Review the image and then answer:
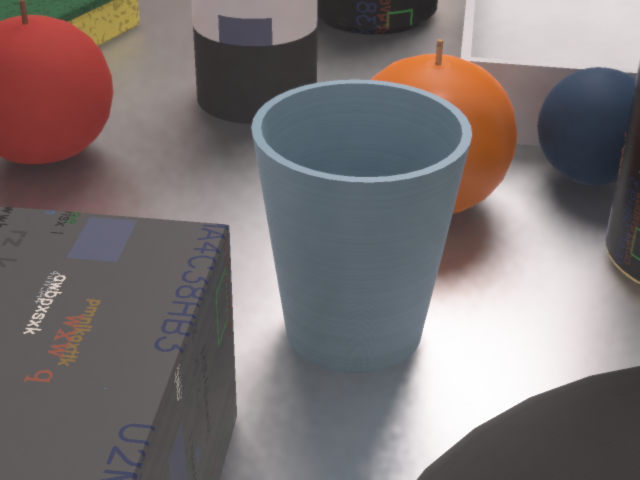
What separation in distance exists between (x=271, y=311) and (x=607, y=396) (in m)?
0.124

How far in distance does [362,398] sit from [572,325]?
8.7 centimetres

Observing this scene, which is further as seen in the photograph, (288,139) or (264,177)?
(288,139)

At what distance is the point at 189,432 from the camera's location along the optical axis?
27.1cm

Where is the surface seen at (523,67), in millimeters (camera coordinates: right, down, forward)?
(91, -77, 478)

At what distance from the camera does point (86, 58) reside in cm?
45.2

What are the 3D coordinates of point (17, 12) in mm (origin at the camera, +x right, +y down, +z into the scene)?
(-156, -118, 554)

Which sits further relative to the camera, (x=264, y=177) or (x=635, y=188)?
(x=635, y=188)

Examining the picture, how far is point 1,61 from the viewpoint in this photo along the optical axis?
0.438 meters

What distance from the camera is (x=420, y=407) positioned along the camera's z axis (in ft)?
1.143

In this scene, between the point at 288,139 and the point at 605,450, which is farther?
the point at 288,139

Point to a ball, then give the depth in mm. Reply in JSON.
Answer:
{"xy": [587, 124], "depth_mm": 437}

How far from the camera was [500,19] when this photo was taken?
2.030 ft

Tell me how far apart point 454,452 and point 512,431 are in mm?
21

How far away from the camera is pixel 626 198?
0.395 meters

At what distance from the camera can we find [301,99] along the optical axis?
0.359 metres

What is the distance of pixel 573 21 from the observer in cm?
61.8

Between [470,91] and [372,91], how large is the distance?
6.2 centimetres
